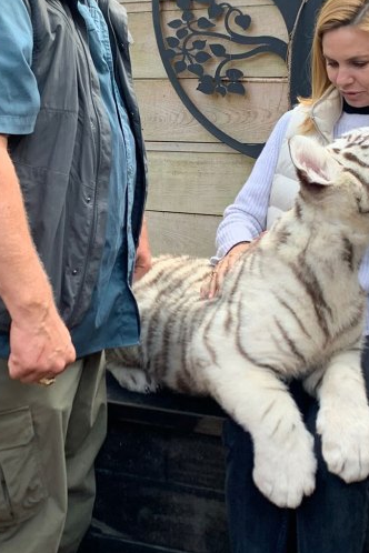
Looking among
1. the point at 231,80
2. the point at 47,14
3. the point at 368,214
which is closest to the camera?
the point at 47,14

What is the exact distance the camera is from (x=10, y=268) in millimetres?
1867

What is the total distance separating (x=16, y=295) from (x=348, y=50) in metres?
1.43

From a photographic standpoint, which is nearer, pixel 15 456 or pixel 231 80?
pixel 15 456

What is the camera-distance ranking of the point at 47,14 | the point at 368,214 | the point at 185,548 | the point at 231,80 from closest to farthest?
the point at 47,14, the point at 368,214, the point at 185,548, the point at 231,80

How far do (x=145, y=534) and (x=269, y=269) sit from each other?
107 centimetres

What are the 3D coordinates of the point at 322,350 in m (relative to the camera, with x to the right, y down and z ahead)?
(0.41, 0.22, 2.48)

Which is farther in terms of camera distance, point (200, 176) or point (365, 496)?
point (200, 176)

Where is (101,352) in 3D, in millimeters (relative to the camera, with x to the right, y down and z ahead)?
(-246, 226, 2508)

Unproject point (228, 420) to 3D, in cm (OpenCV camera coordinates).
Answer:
(13, 42, 248)

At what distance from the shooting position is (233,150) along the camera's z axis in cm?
369

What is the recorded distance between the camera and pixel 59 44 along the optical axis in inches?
78.8

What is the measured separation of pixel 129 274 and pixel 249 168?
1434 mm

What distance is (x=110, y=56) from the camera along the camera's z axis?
2.36 m

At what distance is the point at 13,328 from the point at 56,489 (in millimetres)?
546

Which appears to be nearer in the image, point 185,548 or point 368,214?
point 368,214

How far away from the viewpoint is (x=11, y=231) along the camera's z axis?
1.85 m

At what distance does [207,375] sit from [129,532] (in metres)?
0.77

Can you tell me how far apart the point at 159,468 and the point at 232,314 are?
649 millimetres

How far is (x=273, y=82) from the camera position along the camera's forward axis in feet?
11.5

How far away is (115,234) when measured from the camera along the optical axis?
231cm

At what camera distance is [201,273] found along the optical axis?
3.03 metres

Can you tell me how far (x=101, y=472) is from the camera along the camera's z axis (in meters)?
2.94
